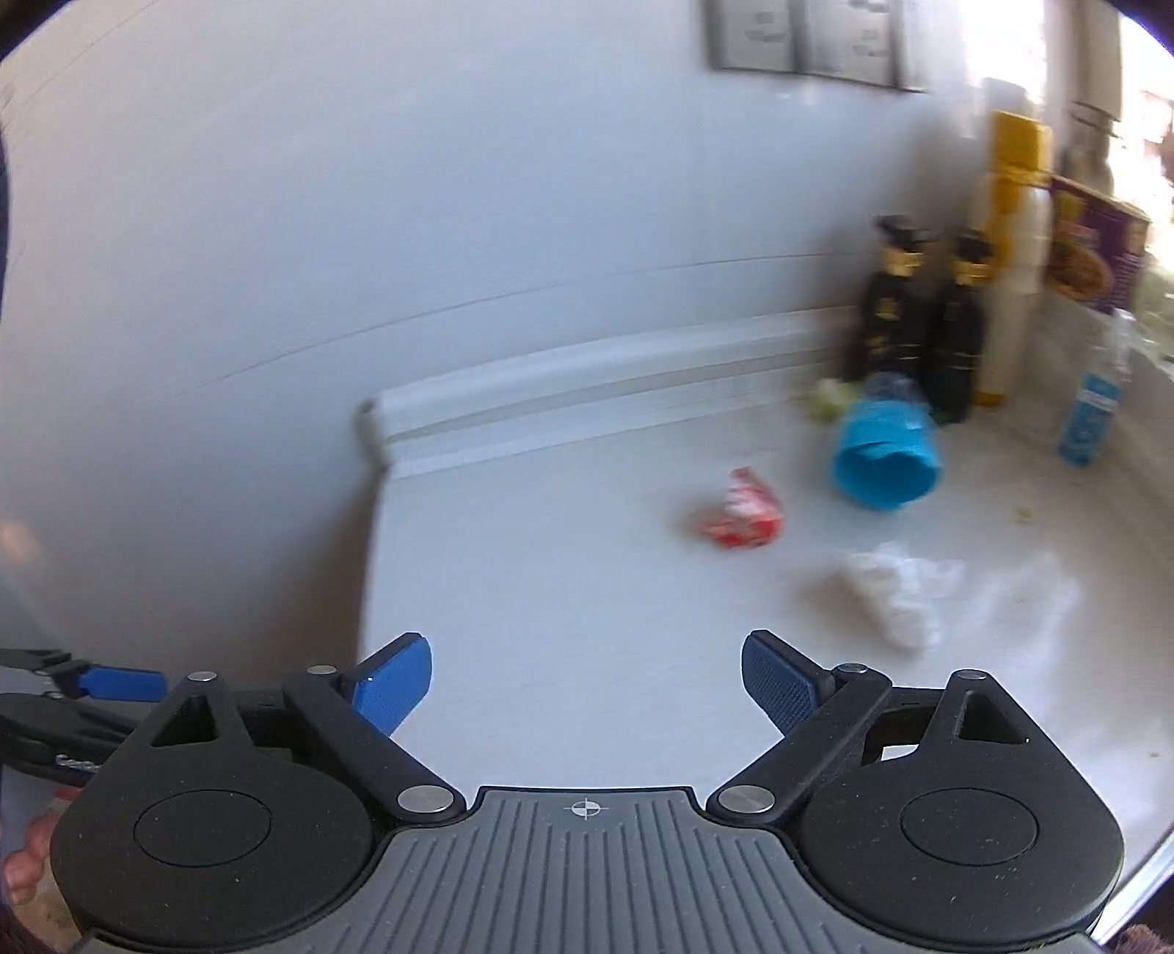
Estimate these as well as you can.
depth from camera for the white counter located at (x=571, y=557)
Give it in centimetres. Approx. 30.7 centimetres.
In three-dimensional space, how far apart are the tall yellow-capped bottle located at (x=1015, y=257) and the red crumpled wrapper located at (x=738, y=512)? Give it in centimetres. Approx. 29.7 centimetres.
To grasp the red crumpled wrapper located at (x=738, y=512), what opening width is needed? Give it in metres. Approx. 0.036 metres.
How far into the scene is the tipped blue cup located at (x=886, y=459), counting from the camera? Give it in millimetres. Approx. 294 millimetres.
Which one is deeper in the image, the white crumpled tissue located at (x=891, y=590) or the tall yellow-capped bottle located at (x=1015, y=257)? The tall yellow-capped bottle.
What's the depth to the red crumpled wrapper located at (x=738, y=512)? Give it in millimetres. Approx. 290 millimetres.
